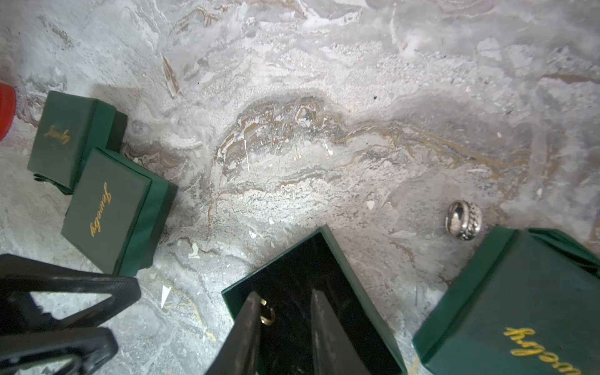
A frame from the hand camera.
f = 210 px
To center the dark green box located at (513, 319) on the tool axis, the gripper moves 11.9 centimeters right and 2.1 centimeters down.
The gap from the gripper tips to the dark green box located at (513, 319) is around 12.1 centimeters.
